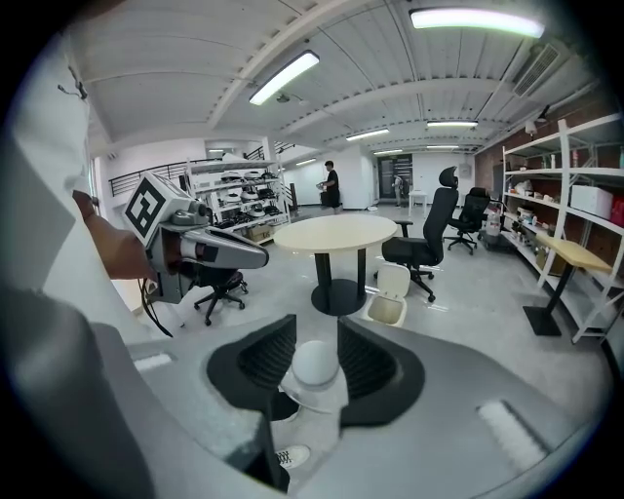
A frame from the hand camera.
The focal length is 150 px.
Distance, the bin at pixel [389, 297] to the point at [294, 142] (m)?
About 4.45 m.
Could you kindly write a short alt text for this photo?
A fisheye view past a gripper's jaws into a bright room with a round table, office chairs and shelving.
The bin at pixel [389, 297] — depth (m)?
About 0.80 m.
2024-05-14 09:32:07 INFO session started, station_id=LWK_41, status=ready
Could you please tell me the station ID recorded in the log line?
The station ID in the log line is LWK_41.
In this picture, how far from the camera is the point at [307, 250] (m)?
About 0.75 m.
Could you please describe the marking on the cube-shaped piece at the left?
It has a black and white square marker pattern, like a fiducial tag.
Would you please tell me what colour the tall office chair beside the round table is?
The tall office chair is black.
